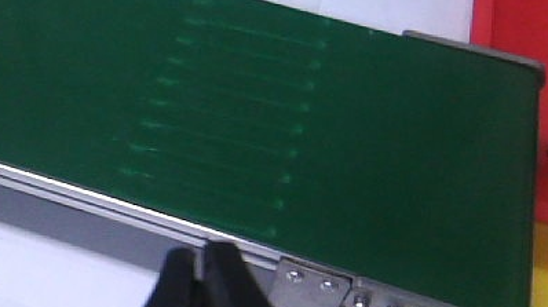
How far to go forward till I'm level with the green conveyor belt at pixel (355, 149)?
About 214 mm
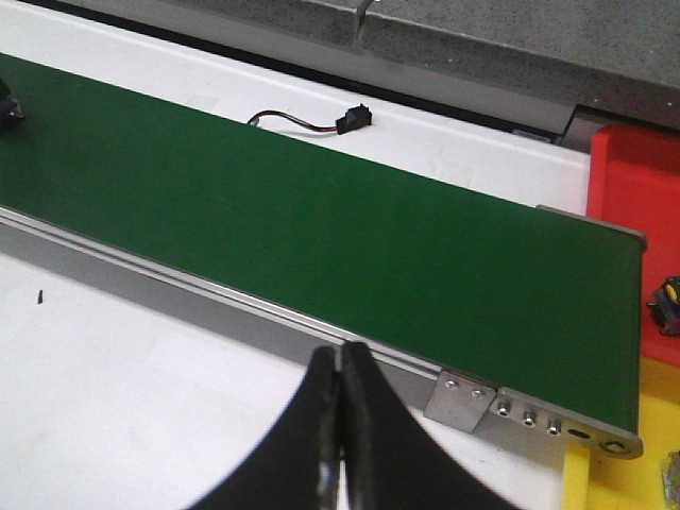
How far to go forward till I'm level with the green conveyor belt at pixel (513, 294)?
About 211 mm
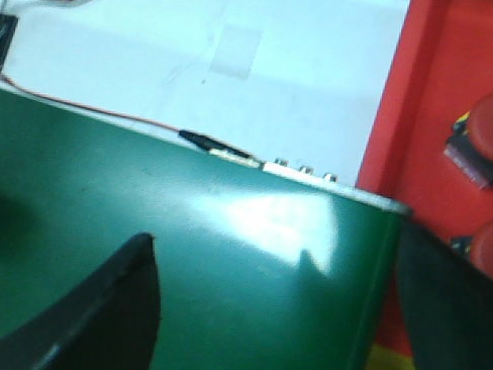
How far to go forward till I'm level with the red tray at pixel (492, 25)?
About 241 mm
